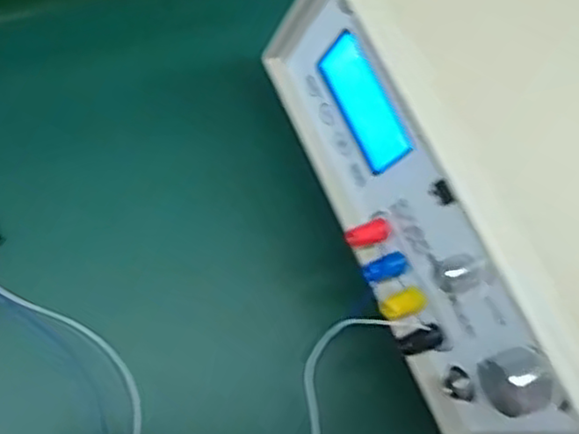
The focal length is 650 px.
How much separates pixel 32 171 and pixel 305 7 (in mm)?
245

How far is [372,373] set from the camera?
1.530 ft

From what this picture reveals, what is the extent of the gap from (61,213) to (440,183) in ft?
0.929

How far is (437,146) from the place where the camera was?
1.095 feet

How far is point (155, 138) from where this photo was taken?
0.493 meters

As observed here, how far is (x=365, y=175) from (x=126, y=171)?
0.642 feet

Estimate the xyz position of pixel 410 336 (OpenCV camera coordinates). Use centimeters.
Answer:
(5.9, 6.0, 37.8)

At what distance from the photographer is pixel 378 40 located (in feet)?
1.124

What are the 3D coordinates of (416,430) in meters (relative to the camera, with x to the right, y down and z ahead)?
(0.074, 0.132, 0.464)

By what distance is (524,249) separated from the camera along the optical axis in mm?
327

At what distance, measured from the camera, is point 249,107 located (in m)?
0.495

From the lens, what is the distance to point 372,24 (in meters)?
0.341

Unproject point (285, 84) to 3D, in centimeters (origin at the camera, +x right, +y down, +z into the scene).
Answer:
(-0.3, -8.5, 41.6)

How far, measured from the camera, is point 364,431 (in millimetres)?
454

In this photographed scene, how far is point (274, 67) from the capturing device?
1.371ft
